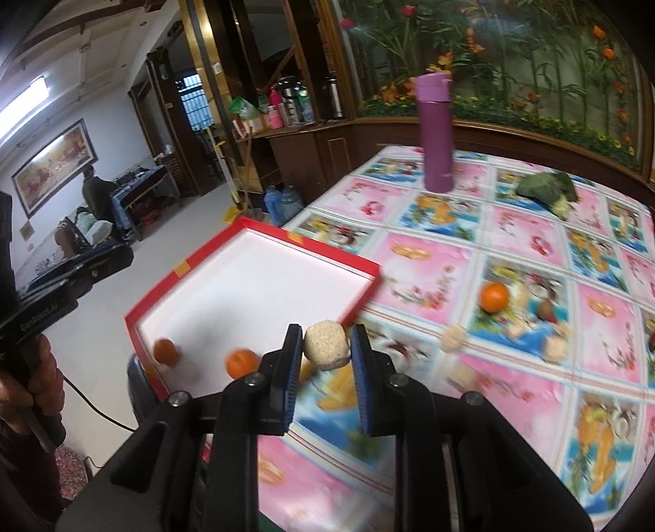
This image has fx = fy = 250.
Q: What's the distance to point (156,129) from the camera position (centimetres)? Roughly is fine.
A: 338
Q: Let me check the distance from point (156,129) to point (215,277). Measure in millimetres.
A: 4974
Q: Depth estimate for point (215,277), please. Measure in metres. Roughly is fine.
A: 0.35
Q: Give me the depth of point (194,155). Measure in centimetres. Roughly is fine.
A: 312
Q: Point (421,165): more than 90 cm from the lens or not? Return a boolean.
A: False
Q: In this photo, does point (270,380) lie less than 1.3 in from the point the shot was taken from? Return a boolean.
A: False
